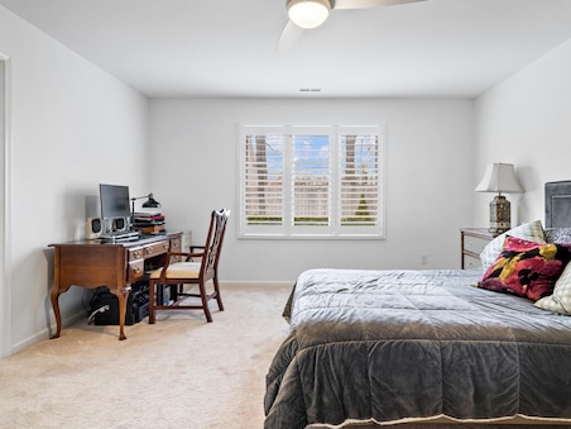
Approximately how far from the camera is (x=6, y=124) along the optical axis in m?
3.24

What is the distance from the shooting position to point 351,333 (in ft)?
6.41

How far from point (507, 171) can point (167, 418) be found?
3.64 m

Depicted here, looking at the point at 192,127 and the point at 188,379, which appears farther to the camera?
the point at 192,127

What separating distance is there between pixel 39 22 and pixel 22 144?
934mm

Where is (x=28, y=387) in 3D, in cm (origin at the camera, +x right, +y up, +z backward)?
(-152, -103, -275)

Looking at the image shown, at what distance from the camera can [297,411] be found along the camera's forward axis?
6.19 ft

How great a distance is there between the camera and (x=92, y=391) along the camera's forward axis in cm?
268

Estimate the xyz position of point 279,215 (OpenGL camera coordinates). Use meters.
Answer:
(-0.06, -0.01, -5.72)

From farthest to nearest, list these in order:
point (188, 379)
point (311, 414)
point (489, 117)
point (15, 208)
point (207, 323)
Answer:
point (489, 117)
point (207, 323)
point (15, 208)
point (188, 379)
point (311, 414)

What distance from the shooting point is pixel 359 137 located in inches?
221

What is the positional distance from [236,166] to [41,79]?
2535mm

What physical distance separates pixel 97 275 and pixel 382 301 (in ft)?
7.87

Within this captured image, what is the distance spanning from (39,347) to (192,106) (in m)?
3.36

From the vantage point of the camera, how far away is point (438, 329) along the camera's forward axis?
194 cm

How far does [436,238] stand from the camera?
18.3 ft

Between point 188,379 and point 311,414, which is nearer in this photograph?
point 311,414

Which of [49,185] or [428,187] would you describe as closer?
[49,185]

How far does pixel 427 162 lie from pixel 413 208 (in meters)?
0.62

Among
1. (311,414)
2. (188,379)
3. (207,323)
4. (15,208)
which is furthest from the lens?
(207,323)

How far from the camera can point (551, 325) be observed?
1.94m

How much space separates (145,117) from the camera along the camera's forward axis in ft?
18.7

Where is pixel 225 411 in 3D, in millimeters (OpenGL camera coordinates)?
(-312, -1044, -2386)
